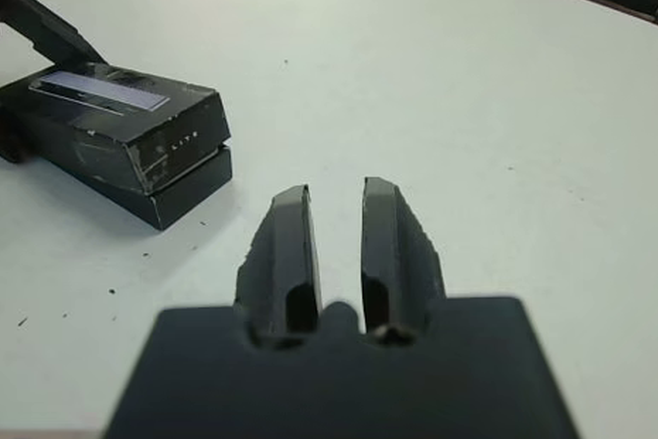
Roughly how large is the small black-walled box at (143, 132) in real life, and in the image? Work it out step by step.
Actual span ~ 11.4 cm
Edges: (43, 70), (222, 182)
Span in the image = sqrt((222 - 43)**2 + (182 - 70)**2) = 211 px
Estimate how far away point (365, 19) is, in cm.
40.3
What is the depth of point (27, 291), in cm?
17.0
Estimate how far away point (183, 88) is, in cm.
19.9
